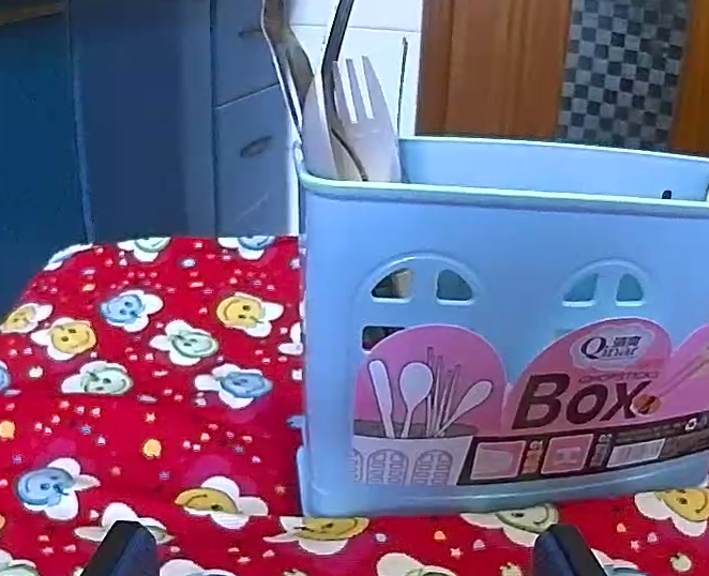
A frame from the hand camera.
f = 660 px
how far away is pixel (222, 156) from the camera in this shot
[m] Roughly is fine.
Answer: Approximately 1.18 meters.
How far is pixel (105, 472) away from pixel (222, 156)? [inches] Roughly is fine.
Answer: That's roughly 38 inches.
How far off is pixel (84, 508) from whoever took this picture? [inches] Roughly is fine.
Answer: Depth: 10 inches.
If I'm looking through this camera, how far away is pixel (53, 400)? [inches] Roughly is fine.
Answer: Somewhere near 12 inches.
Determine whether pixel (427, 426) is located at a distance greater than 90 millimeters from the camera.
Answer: Yes
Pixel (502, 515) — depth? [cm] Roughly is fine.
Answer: Roughly 23 centimeters from the viewpoint.
